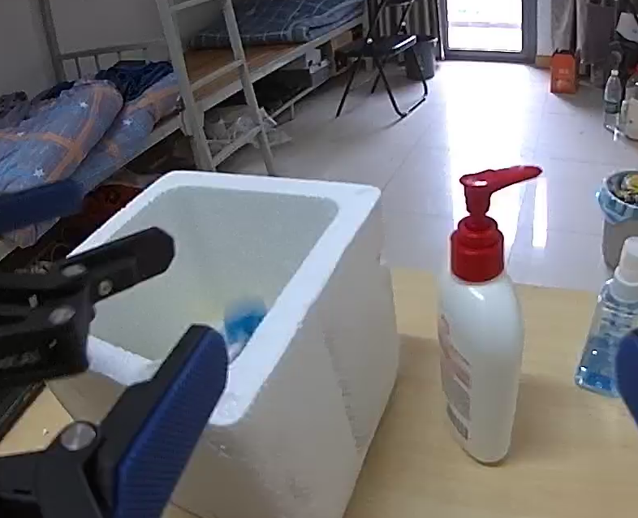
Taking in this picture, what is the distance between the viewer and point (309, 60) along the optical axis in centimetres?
292.2

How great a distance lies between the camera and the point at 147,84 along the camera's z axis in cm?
178.5

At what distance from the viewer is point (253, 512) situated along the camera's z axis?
241 millimetres

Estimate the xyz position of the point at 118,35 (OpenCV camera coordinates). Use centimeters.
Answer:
(-126.4, -125.9, 259.5)

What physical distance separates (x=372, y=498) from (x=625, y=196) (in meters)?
1.41

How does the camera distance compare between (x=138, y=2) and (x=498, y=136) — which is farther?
(x=138, y=2)

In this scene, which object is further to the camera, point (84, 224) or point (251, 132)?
point (251, 132)

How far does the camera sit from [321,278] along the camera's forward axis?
234 millimetres

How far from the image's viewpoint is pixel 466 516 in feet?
0.90

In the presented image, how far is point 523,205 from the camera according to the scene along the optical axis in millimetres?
1825

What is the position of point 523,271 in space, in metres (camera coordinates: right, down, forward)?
(0.662, 0.052, 1.534)

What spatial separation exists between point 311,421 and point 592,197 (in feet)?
6.29

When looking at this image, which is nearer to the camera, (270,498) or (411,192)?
(270,498)

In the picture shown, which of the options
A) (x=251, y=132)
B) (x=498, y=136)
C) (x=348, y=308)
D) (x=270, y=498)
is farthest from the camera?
(x=498, y=136)

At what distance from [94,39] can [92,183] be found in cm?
145.6

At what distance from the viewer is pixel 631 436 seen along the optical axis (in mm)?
283

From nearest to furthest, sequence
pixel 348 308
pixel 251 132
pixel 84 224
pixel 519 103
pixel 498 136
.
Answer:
pixel 348 308 < pixel 84 224 < pixel 251 132 < pixel 498 136 < pixel 519 103

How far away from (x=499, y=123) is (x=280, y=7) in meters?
1.67

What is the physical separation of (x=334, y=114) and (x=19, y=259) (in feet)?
6.33

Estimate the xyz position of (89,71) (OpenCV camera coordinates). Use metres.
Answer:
(-1.280, -0.933, 2.344)

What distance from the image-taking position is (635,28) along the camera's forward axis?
209.6cm

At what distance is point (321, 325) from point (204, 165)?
170.0 cm

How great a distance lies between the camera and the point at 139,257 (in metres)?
0.18
